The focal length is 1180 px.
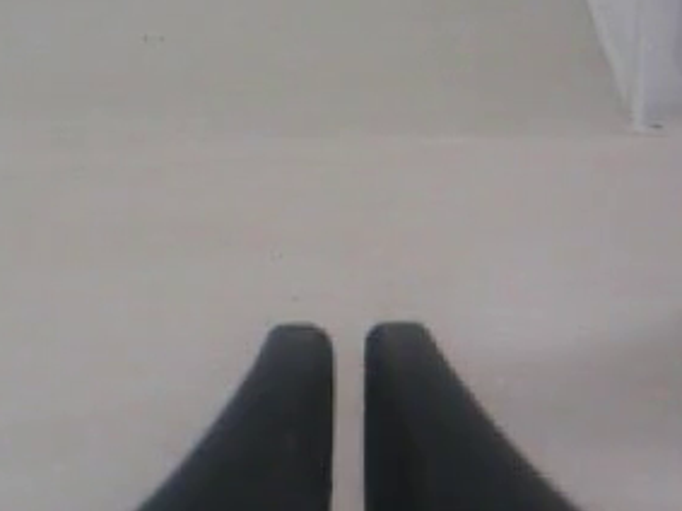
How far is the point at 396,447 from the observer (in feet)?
0.305

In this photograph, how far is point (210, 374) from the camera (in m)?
0.382

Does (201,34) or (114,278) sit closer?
(114,278)

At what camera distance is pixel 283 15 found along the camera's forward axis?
1.843 feet

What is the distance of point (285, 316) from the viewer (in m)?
0.400

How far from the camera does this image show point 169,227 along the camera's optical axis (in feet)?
1.446

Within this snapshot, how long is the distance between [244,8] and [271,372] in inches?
19.20

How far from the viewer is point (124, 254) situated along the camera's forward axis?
43.2 cm

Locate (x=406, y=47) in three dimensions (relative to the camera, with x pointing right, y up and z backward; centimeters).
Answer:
(3.0, 9.5, -53.2)

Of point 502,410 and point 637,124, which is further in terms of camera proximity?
point 637,124

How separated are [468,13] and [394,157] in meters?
0.121

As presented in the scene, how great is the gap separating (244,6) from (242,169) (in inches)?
5.46

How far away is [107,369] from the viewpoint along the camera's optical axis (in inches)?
15.26

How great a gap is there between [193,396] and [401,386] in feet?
0.919

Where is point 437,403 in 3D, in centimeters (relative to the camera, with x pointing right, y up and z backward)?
(0.8, -1.2, -9.9)

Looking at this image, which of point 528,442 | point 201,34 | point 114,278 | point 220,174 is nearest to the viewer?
point 528,442

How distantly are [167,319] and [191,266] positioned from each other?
2.7 centimetres

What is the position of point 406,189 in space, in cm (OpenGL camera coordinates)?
(2.5, 2.5, -44.8)

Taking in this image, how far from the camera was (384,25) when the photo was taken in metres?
0.549

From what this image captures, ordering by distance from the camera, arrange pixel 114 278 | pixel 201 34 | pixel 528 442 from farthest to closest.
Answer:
pixel 201 34
pixel 114 278
pixel 528 442

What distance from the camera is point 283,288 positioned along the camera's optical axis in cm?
41.1
